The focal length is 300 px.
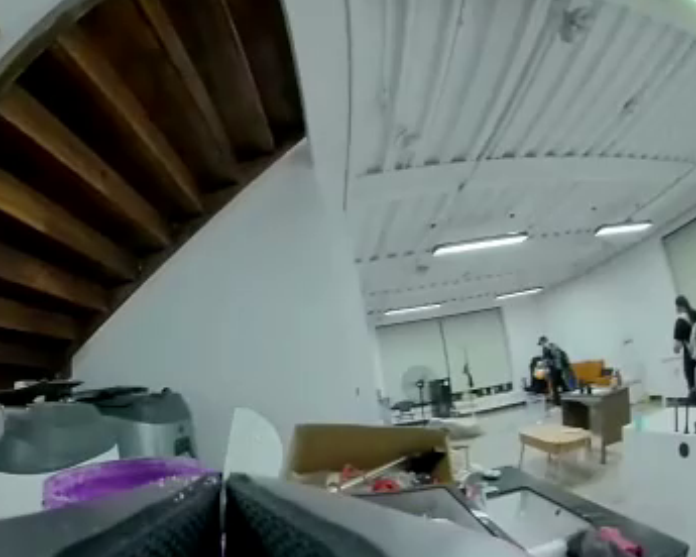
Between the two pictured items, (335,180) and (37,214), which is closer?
(37,214)

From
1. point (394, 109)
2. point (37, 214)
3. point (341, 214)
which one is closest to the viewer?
point (37, 214)

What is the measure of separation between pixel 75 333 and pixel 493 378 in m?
5.909

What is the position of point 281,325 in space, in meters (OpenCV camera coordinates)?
(-0.345, 0.250, 1.594)

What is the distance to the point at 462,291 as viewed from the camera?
496.1cm

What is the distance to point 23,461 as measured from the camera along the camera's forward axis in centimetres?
24.6

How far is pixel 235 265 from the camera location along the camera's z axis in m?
1.615

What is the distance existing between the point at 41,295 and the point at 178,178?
941 mm

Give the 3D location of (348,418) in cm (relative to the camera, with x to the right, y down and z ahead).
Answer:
(3.3, 73.3, 155.4)

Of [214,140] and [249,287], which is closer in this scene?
[214,140]

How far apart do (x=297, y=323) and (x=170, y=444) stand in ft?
2.940

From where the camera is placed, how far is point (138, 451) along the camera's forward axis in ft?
2.598

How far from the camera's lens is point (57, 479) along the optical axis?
156 mm

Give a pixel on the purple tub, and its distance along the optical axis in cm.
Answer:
(120, 481), 22.9 cm

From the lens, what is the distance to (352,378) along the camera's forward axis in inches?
63.38

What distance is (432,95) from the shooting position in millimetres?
1933

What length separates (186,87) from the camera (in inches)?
40.13

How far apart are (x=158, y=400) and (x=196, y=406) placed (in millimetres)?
476
